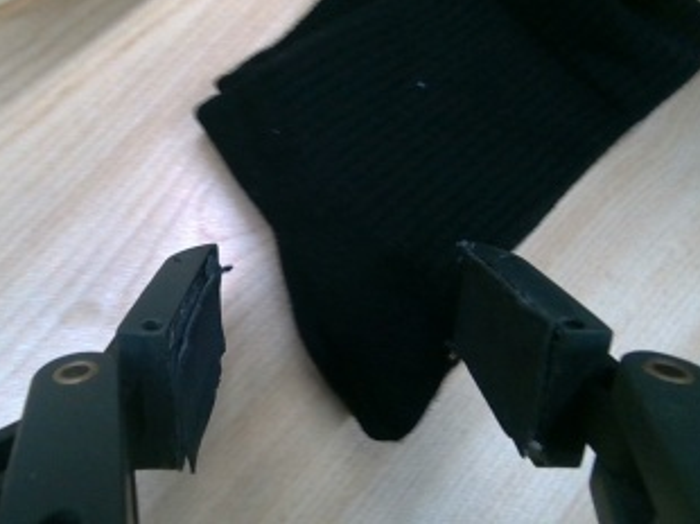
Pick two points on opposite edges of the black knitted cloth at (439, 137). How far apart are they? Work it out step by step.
Physical size ≈ 8.7 cm
Endpoints: (301, 25), (539, 219)
Size in pixels = sqrt((539 - 301)^2 + (219 - 25)^2) = 307 px
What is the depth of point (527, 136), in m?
0.131
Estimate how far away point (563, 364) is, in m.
0.065
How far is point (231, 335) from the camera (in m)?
0.128
